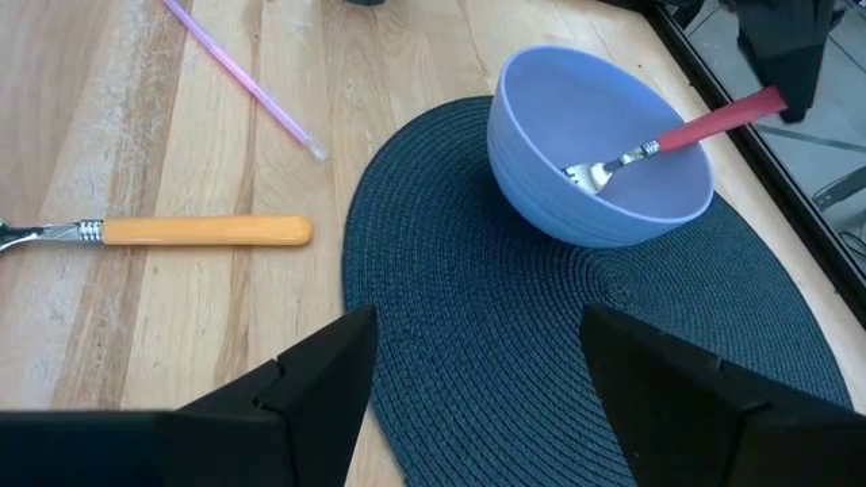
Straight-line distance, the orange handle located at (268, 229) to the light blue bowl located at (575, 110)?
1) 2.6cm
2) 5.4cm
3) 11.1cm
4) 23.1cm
4) 23.1cm
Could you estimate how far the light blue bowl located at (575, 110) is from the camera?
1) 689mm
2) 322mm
2) 322mm
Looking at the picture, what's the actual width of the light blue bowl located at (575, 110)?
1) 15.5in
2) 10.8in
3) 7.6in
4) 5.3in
4) 5.3in
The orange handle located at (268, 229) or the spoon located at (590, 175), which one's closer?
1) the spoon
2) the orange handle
2) the orange handle
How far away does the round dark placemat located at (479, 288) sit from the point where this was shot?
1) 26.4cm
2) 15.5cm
1) 26.4cm
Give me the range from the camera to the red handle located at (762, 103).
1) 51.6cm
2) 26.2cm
2) 26.2cm
